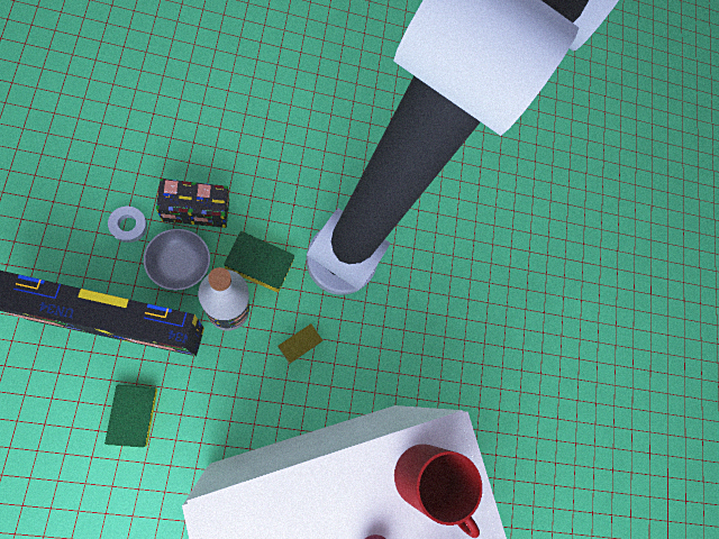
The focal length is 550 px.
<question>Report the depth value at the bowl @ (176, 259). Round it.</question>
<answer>104 cm.</answer>
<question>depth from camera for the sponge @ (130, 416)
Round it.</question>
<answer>95 cm.</answer>
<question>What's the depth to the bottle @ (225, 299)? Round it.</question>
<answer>82 cm.</answer>
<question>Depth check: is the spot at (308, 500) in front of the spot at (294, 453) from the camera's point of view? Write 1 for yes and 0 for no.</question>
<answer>1</answer>
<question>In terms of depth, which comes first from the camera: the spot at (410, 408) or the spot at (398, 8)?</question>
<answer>The spot at (410, 408).</answer>
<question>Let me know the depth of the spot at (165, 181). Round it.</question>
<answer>100 cm.</answer>
